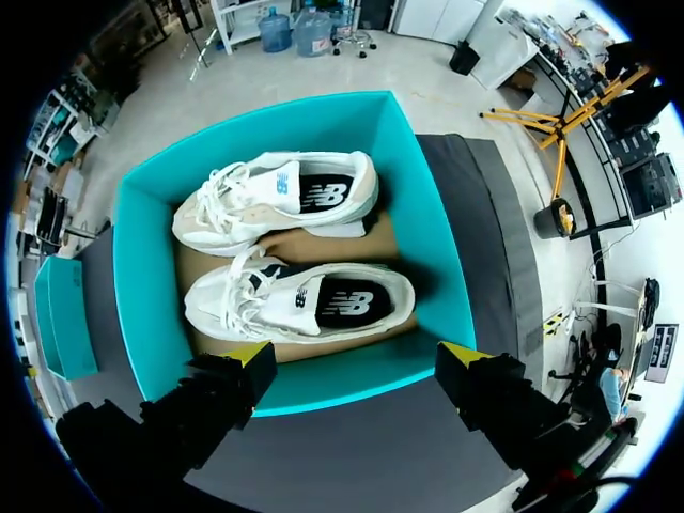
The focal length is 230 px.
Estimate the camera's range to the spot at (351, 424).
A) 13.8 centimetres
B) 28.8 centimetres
B
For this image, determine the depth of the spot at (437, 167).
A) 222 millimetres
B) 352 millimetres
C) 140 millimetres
B
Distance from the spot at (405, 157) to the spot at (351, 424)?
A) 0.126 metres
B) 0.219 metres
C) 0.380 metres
C
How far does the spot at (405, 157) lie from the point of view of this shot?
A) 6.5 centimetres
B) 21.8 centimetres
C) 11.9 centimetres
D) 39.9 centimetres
B
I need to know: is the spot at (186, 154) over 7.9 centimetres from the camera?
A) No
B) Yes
B
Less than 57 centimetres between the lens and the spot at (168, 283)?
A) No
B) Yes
B
